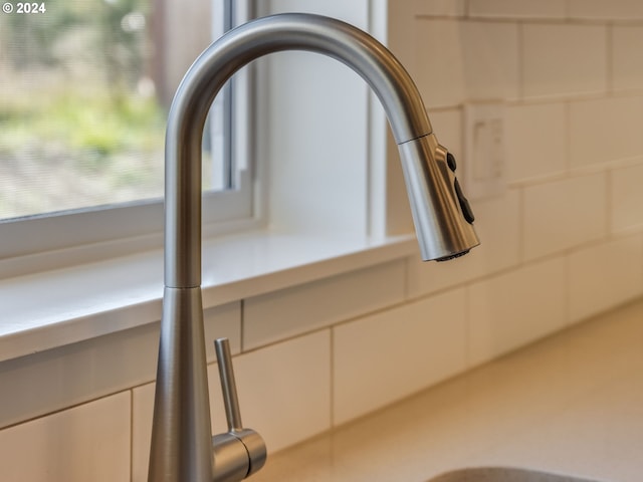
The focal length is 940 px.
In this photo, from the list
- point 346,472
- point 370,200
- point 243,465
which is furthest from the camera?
point 370,200

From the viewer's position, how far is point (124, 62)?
3.59 feet

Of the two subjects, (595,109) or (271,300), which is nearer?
(271,300)

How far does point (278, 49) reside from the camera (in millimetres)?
722

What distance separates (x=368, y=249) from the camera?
1108mm

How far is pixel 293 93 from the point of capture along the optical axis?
1.23 m

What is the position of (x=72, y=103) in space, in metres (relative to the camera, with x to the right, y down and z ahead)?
(-0.27, -0.15, 1.04)

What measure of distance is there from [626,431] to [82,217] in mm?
667

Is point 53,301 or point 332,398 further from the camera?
point 332,398

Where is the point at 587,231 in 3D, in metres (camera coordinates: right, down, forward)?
(0.46, -0.02, 1.61)

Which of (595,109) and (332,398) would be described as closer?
(332,398)

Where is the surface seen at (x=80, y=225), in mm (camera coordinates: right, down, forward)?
(-266, -17, 1041)

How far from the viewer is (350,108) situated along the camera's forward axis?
117 centimetres

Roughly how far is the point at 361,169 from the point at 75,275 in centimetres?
38

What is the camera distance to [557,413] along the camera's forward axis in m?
1.15

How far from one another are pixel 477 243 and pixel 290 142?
2.01 feet

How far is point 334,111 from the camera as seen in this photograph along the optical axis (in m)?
1.19

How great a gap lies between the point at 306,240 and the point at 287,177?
119mm

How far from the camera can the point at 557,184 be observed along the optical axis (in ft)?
4.99

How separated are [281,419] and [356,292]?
18 cm

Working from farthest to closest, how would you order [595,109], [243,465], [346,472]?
[595,109]
[346,472]
[243,465]

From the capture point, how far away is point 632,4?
1.66m

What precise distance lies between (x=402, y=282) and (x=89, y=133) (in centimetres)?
43
